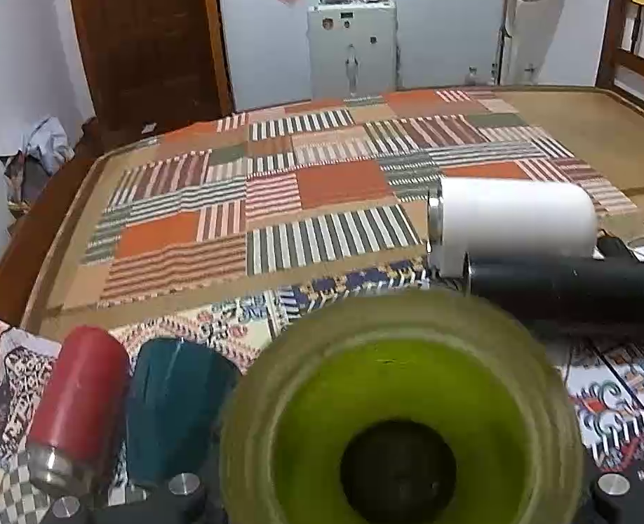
[request] camera to pixel x=203, y=240 distance pls
[reply] approximately 31.0 in
[request] What's the range from the camera to the teal cup seen at x=176, y=399?
[reply] approximately 8.8 in
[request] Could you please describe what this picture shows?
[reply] A round green container fills the foreground, with red, teal, white and black cylindrical or cup-like objects around it on patterned fabric, and a patchwork-patterned bed cover behind them.
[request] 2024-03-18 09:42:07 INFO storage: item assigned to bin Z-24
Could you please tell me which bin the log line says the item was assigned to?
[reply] Bin Z-24
[request] Do you think the red cup seen at x=78, y=406 or pixel x=233, y=7 is closer to the camera?
[reply] the red cup seen at x=78, y=406
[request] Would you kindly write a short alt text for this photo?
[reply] Colourful cups and cylindrical containers on a bed with a patchwork-patterned cover.
